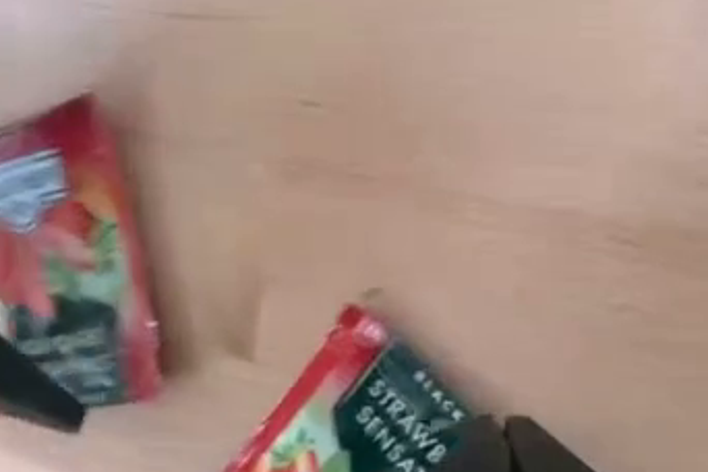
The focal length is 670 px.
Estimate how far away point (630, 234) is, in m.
0.127
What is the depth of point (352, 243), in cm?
14.7
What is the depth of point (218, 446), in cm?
16.7
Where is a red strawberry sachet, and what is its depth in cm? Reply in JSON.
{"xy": [30, 174], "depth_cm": 17.0}
